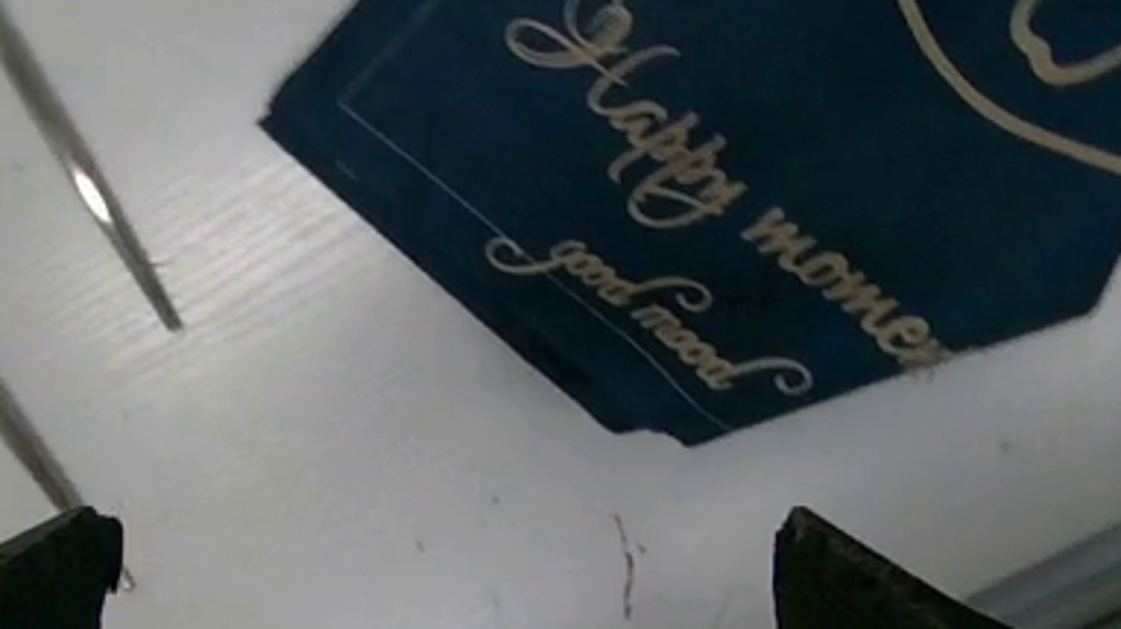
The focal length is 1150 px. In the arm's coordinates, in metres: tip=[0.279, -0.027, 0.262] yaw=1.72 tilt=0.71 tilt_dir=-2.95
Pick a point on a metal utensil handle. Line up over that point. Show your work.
Metal utensil handle: at (7, 45)
Going straight down, the gripper lands at: (491, 324)
Error right in the image ~ -0.162 m
Error up in the image ~ 0.092 m
Image right, in the arm's axes = (cos(yaw), sin(yaw)) = (cos(1.72), sin(1.72)) = (-0.149, 0.989)
Image up, in the arm's axes = (-sin(yaw), cos(yaw)) = (-0.989, -0.149)
Move = error right * image right + error up * image up = -0.162 * (-0.149, 0.989) + 0.092 * (-0.989, -0.149) = (-0.067, -0.174) m
Target = tip + move = (0.279, -0.027) + (-0.067, -0.174) = (0.212, -0.201) m
Distance to move = sqrt((-0.067)**2 + (-0.174)**2) = 0.186 m
Lined up before moving (within 0.02 m)? 0.186 >= 0.02, so no
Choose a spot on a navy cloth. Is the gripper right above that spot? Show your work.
Navy cloth: at (777, 80)
Going straight down, the gripper lands at: (491, 324)
Error right in the image ~ 0.093 m
Error up in the image ~ 0.081 m
Image right, in the arm's axes = (cos(yaw), sin(yaw)) = (cos(1.72), sin(1.72)) = (-0.149, 0.989)
Image up, in the arm's axes = (-sin(yaw), cos(yaw)) = (-0.989, -0.149)
Move = error right * image right + error up * image up = 0.093 * (-0.149, 0.989) + 0.081 * (-0.989, -0.149) = (-0.094, 0.080) m
Target = tip + move = (0.279, -0.027) + (-0.094, 0.080) = (0.185, 0.053) m
Distance to move = sqrt((-0.094)**2 + 0.080**2) = 0.123 m
Lined up (within 0.02 m)? 0.123 >= 0.02, so no
